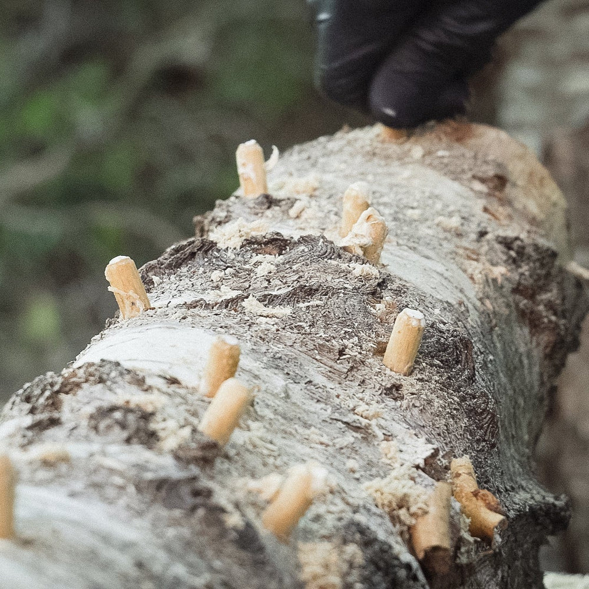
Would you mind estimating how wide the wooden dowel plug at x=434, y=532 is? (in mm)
9 mm
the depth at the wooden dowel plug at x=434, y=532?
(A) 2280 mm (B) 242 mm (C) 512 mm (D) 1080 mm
B
